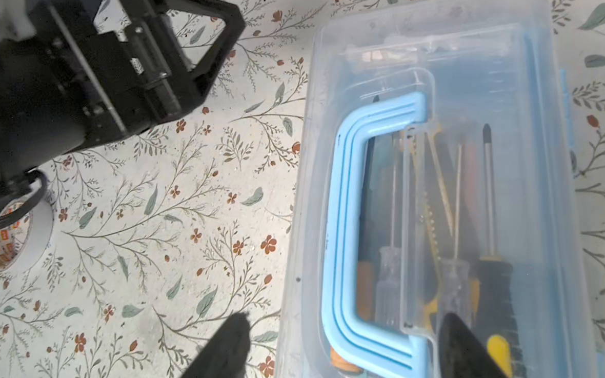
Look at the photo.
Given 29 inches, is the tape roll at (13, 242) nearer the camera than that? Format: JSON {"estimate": true}
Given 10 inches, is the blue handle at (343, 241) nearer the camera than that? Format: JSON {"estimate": true}
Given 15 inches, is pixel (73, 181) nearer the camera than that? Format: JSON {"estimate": false}
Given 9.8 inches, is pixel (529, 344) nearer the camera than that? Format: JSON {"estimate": true}
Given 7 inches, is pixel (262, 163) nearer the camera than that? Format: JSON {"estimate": false}
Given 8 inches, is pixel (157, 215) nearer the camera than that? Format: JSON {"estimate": false}
